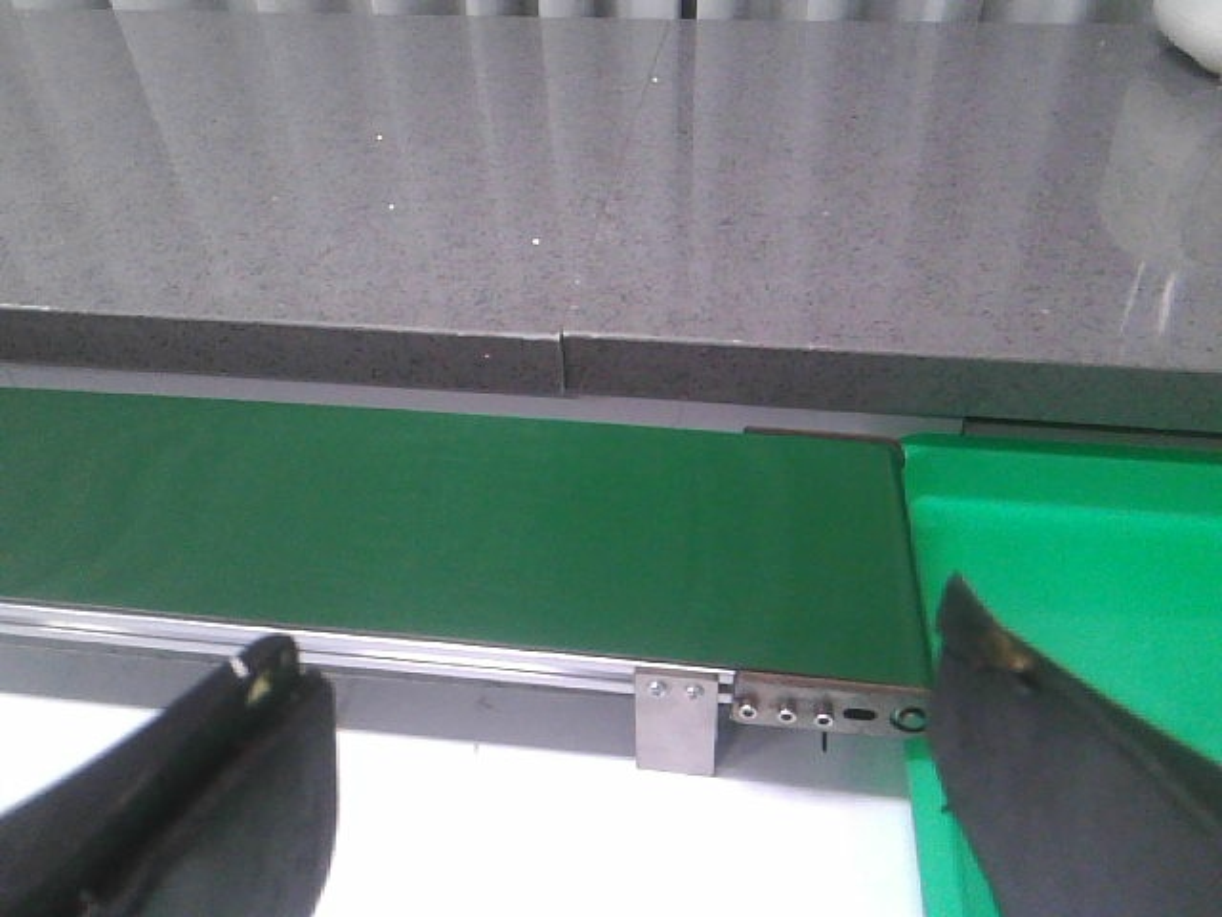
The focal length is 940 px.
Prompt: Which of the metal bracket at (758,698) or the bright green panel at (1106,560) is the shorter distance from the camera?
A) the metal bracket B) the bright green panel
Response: A) the metal bracket

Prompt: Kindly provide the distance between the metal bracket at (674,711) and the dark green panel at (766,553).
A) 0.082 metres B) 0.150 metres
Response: A) 0.082 metres

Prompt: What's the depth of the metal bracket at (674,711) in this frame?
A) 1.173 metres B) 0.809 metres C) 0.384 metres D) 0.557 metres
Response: C) 0.384 metres

